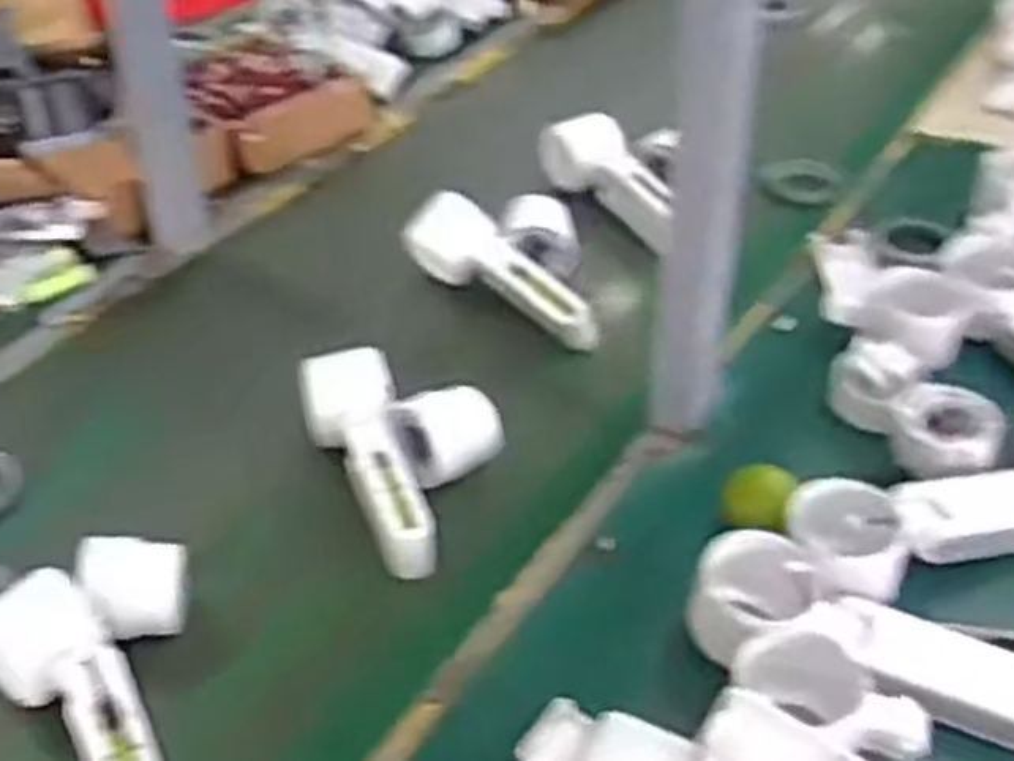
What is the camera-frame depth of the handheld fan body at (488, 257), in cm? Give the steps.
Edge pixels: (422, 204), (588, 351)
Real span across the line of sight ~ 16.3 cm
Span in pixels = sqrt((588 - 422)**2 + (351 - 204)**2) = 222 px
Focal length ~ 1210 px
Depth = focal length * real span / span in pixels = 1210 * 16.3 / 222 = 88.8 cm
